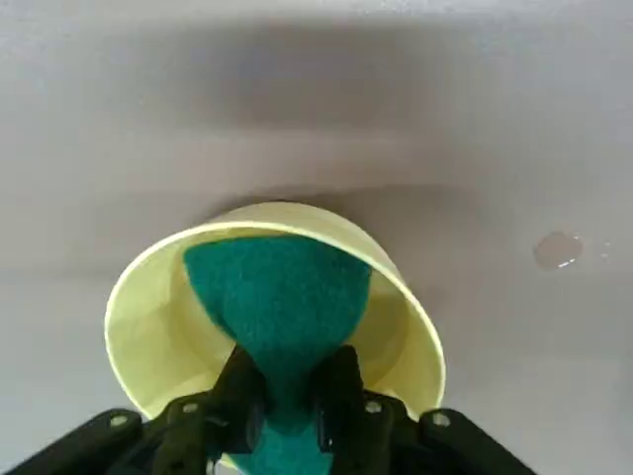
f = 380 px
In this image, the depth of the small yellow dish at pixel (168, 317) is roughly 16 centimeters.
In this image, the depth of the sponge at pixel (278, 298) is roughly 12 centimeters.
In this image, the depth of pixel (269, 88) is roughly 13 centimeters.
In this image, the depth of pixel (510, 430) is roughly 20 centimeters.
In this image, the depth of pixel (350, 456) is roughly 8 centimeters.
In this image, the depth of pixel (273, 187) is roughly 15 centimeters.
